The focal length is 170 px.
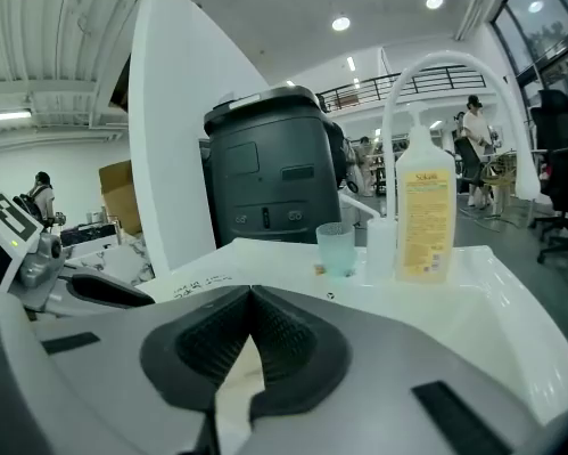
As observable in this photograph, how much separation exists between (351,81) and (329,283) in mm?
6203

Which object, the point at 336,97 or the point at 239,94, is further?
the point at 336,97

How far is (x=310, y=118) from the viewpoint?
22.56 inches

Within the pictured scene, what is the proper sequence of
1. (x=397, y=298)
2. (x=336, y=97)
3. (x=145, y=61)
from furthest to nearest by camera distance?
(x=336, y=97)
(x=145, y=61)
(x=397, y=298)

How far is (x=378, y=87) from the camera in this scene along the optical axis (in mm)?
3866

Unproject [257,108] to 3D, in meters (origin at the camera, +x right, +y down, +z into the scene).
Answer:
(-0.085, -0.436, 0.539)

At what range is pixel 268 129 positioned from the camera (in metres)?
0.580

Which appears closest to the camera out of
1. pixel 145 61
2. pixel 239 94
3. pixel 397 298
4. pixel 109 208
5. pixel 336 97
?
pixel 397 298

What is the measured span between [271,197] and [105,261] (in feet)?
2.585

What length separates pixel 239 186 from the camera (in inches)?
26.33

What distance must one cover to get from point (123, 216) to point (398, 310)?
1887mm

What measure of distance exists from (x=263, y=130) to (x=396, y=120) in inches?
218.38

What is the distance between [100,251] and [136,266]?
0.182 meters

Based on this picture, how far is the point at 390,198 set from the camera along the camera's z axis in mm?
280

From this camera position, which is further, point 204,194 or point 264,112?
point 204,194

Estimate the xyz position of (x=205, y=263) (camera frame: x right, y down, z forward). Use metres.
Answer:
(-0.208, 0.104, 0.435)

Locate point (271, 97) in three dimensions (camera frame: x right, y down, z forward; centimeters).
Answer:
(-3.0, -44.4, 49.2)

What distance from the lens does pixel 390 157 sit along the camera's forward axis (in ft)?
0.845

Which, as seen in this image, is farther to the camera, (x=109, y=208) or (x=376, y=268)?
(x=109, y=208)

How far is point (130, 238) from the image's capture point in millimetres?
680

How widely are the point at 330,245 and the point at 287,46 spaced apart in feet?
19.293

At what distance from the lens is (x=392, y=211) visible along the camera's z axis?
0.937ft

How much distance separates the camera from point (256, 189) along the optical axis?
655 millimetres
